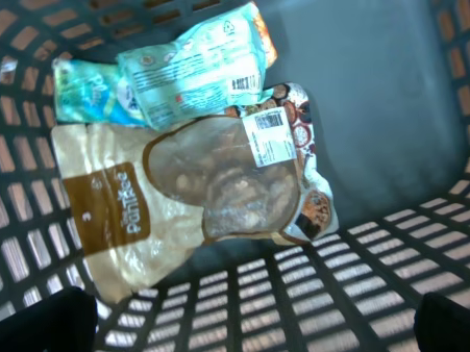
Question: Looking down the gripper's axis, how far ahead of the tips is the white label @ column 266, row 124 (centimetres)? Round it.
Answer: The white label @ column 266, row 124 is 22 centimeters ahead.

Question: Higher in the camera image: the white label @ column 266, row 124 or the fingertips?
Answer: In the camera image, the white label @ column 266, row 124 appears higher than the fingertips.

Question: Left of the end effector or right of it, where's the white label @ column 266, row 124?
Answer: Hmm, right.

